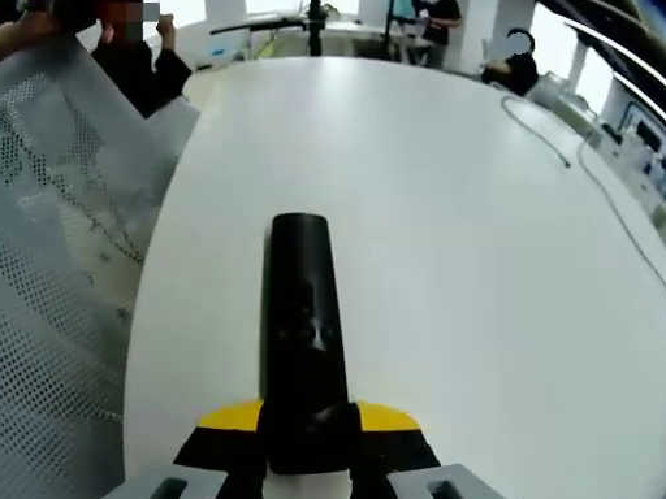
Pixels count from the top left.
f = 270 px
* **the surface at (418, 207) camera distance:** 22 cm
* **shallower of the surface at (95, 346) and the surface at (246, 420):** the surface at (246, 420)
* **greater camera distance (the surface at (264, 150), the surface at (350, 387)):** the surface at (264, 150)
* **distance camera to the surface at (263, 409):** 9 cm
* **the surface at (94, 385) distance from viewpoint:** 10 cm
